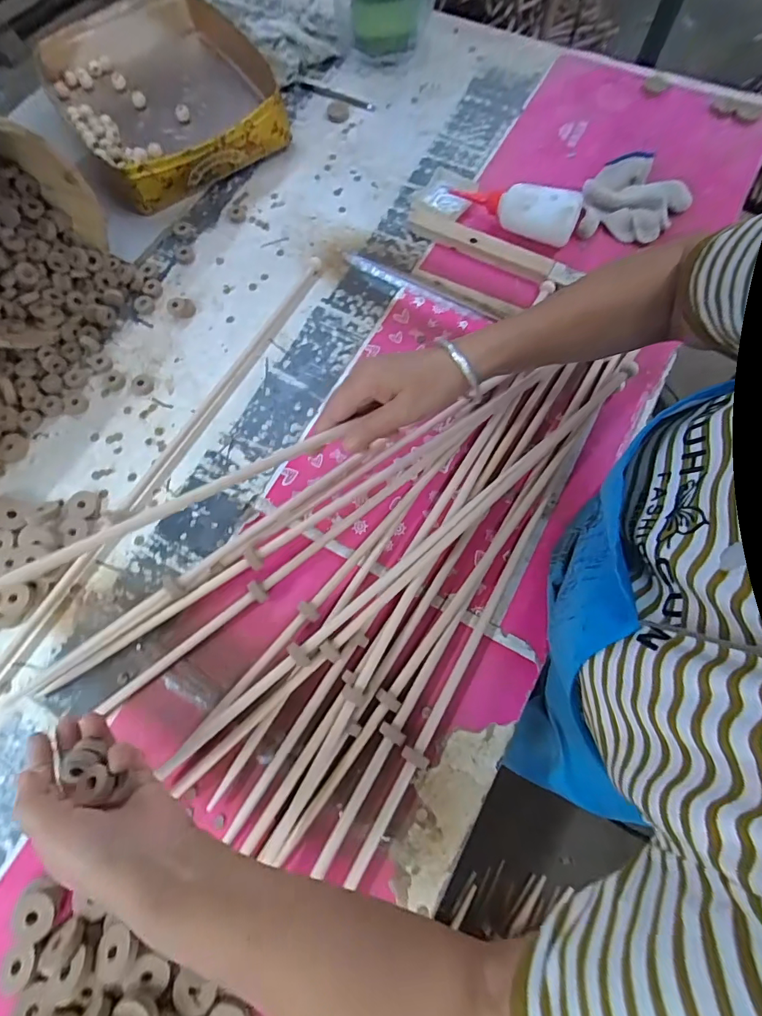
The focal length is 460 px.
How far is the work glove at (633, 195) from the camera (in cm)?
63.2
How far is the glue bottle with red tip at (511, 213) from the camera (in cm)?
62.3
